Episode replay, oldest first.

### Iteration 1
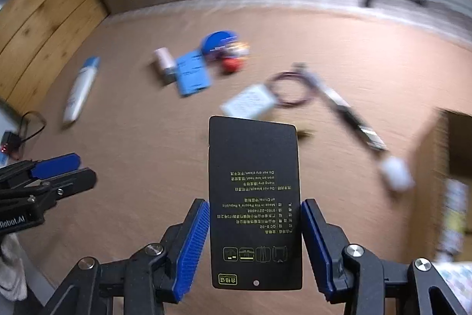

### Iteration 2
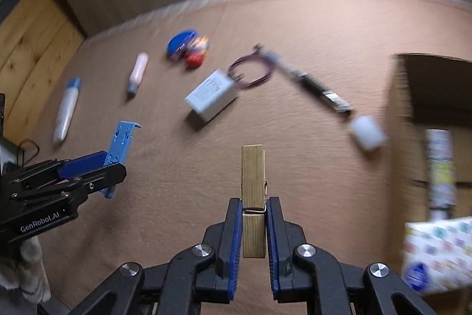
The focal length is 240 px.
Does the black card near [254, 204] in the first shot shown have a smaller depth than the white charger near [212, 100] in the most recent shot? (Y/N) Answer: Y
